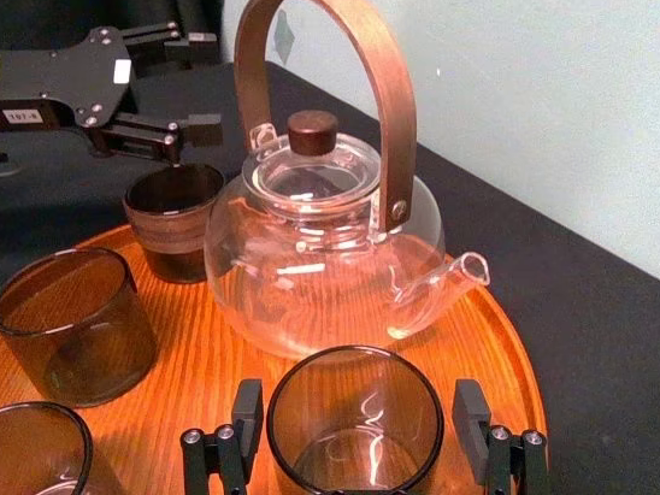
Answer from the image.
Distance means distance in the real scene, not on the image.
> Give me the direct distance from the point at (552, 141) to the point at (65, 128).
35.5 cm
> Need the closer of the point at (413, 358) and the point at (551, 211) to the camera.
the point at (413, 358)
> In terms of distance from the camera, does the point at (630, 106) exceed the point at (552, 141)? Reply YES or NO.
NO
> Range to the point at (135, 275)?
35.1 cm
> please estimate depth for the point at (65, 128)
29.2 cm
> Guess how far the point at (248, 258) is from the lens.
25.6 cm
